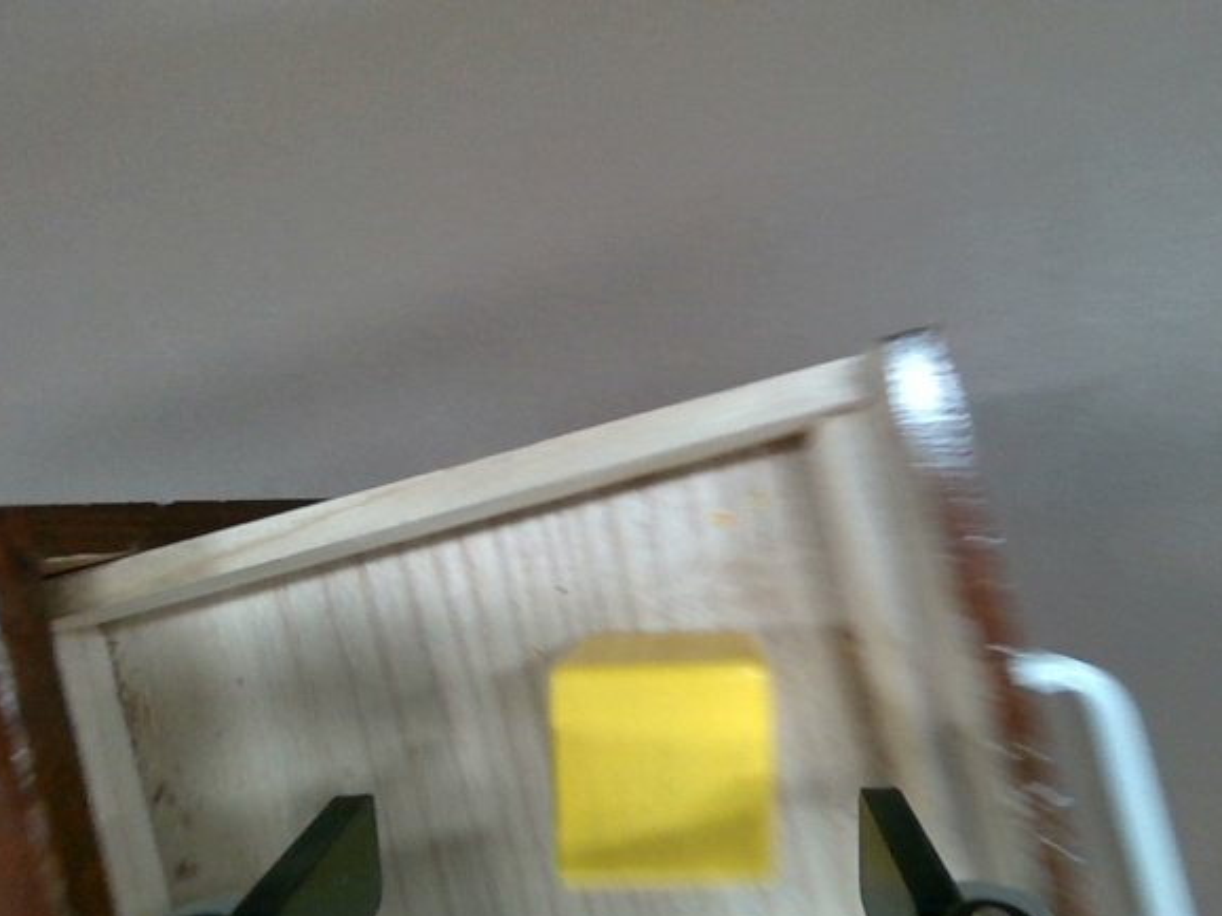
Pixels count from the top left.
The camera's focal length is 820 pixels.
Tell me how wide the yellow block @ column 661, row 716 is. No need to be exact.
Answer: approximately 5 centimeters
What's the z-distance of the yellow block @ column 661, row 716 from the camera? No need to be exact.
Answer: approximately 19 centimeters
